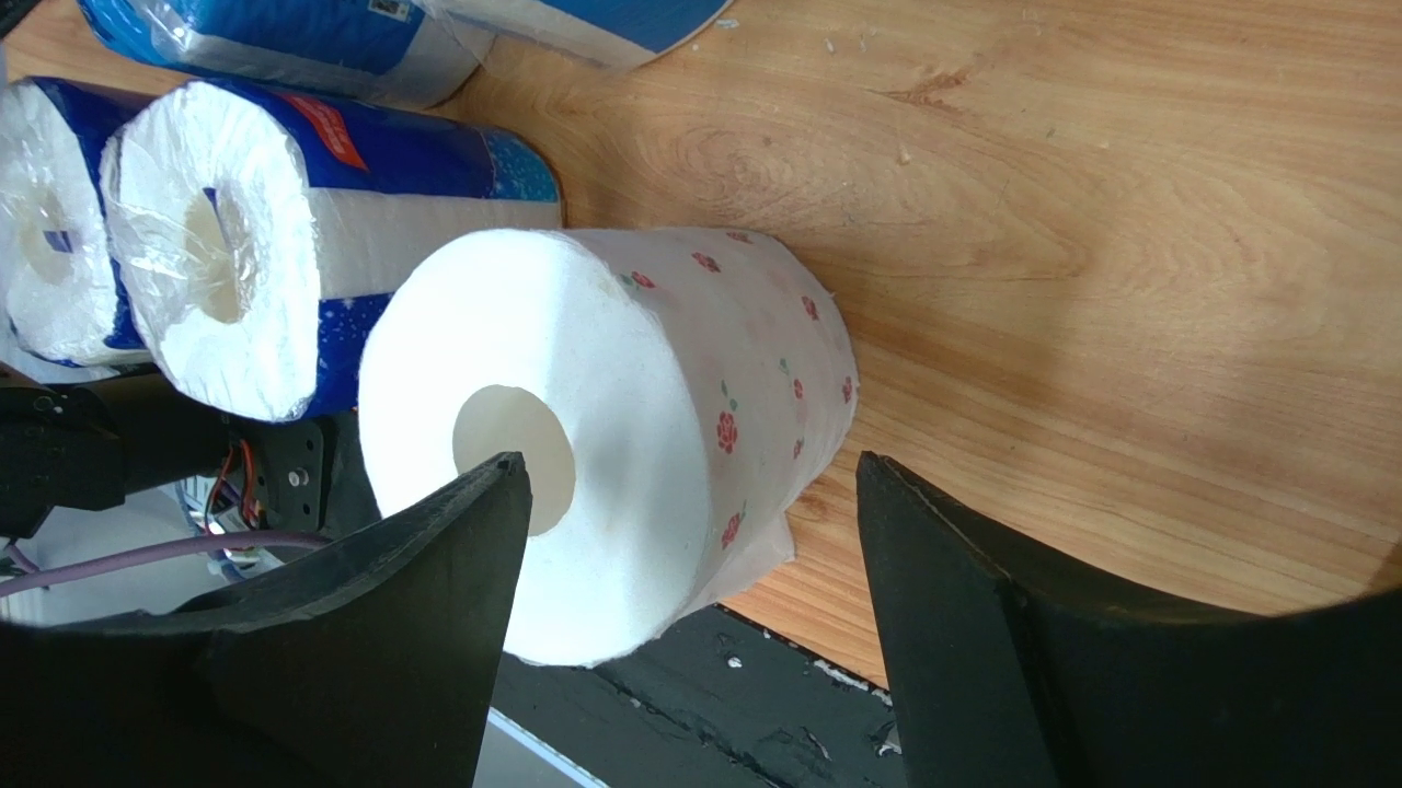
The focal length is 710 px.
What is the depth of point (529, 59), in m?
0.278
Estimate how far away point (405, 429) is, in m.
0.183
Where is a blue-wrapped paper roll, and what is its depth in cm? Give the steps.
Position in the image: (66, 310)
Edges: (73, 366), (75, 82)
Size in the image = sqrt((75 - 73)**2 + (366 - 82)**2) = 284 px
Physical size ~ 10.5 cm
Distance = focal length * physical size / size in the image = 710 * 10.5 / 284 = 26.2 cm
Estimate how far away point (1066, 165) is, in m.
0.202
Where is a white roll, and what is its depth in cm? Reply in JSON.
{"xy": [625, 354], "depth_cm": 14.8}
